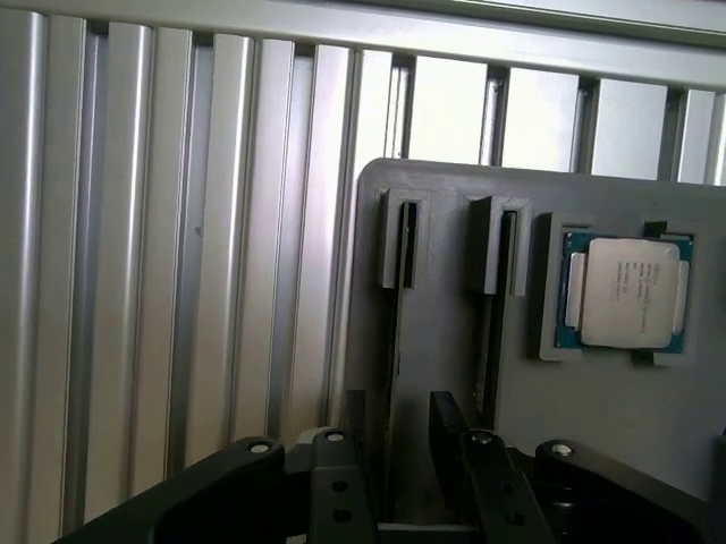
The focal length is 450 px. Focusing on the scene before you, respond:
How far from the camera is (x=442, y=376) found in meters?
0.18

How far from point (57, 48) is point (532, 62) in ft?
0.63

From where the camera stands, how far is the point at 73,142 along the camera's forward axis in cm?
17.6

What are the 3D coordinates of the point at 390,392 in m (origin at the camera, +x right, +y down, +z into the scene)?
(0.011, 0.045, 0.175)

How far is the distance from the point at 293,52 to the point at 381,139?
0.05 metres

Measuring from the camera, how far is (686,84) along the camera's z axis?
19.2 centimetres

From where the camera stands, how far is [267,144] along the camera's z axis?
181 millimetres

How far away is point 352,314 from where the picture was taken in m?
0.18

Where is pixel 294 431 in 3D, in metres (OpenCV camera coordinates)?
(-0.028, 0.064, 0.186)

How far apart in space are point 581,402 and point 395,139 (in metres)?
0.14

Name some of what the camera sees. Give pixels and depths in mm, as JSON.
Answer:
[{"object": "grey holder", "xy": [442, 227], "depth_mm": 179}, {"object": "ram", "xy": [394, 307], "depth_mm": 176}]

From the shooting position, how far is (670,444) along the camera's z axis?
0.19 meters

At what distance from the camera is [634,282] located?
0.559ft

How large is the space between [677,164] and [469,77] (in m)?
0.10

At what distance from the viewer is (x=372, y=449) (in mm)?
183
